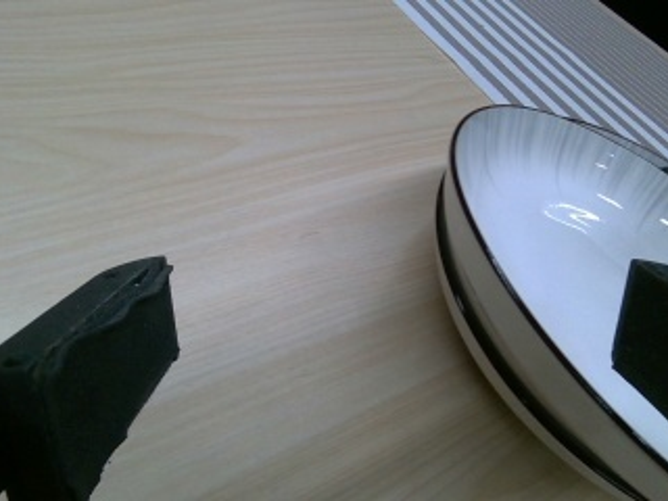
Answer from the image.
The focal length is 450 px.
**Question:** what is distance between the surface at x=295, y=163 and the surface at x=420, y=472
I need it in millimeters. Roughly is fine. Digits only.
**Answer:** 139

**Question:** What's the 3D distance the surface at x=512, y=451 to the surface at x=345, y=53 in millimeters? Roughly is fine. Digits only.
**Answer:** 239

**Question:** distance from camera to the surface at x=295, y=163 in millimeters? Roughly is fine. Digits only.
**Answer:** 212

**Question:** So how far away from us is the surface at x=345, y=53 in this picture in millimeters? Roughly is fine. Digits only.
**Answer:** 283

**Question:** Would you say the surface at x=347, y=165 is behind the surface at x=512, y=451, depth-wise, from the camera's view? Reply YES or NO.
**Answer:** YES

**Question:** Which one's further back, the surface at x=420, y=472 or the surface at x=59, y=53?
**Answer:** surface at x=59, y=53

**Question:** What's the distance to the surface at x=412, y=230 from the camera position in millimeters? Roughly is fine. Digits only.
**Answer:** 207

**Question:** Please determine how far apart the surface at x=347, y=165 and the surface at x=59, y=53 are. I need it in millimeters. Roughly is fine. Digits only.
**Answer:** 145

